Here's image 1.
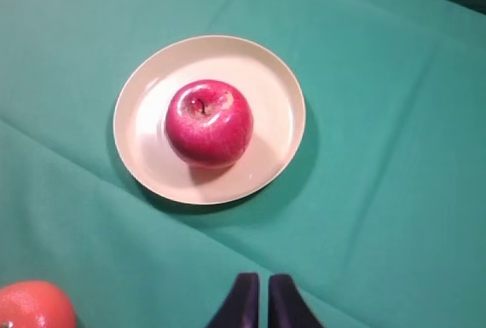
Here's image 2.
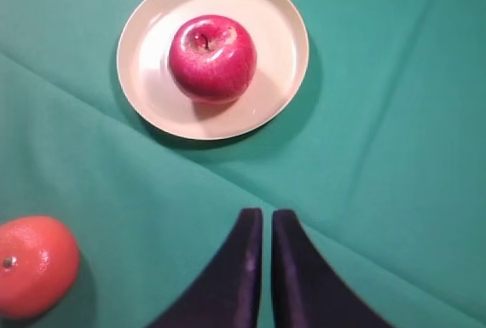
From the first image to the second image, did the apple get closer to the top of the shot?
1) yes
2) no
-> 1) yes
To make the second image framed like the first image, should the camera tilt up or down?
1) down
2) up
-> 2) up
